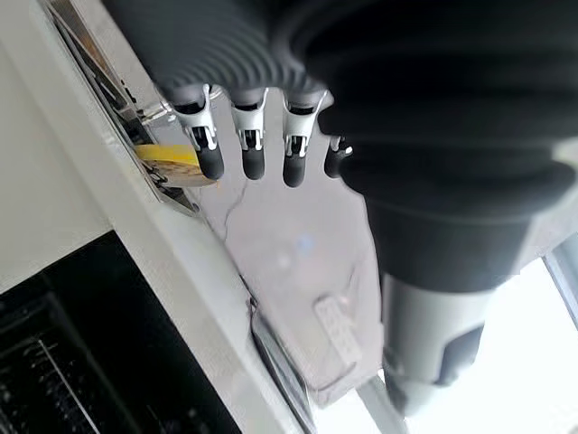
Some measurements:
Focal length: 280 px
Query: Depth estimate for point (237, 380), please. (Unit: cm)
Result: 30.8
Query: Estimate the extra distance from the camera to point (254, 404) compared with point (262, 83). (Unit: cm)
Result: 23.5
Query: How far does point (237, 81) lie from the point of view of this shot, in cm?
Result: 7.5
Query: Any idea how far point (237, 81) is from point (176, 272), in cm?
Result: 26.6
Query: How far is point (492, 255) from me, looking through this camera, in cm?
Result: 5.6
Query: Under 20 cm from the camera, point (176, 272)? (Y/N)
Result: N
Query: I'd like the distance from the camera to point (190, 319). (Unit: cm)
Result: 30.2
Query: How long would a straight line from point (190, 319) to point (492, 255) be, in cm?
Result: 30.1
